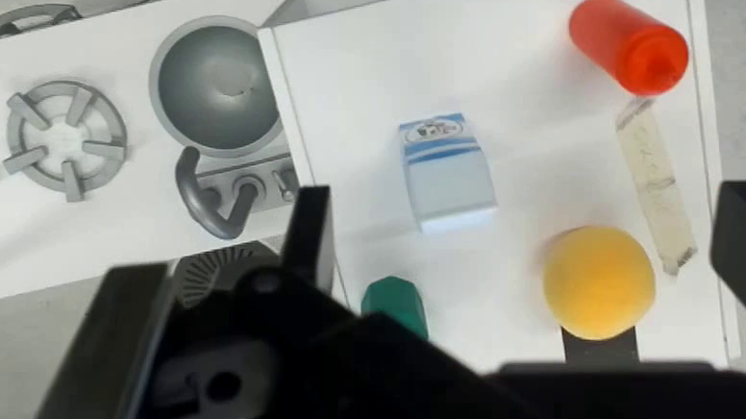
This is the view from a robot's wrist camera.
Seen from the camera, the yellow ball at (598,266) lies at a depth of 39.7 cm.
The width of the yellow ball at (598,266) is 6.2 cm.
